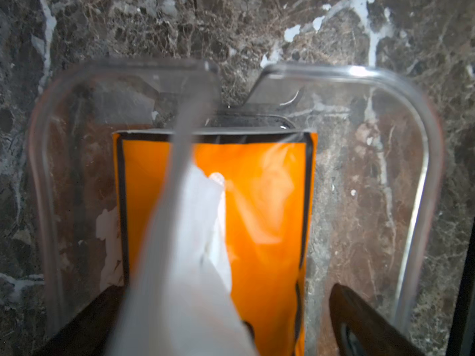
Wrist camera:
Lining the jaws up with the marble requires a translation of 159 mm to the left and 98 mm up.
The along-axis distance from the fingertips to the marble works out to 120 mm.
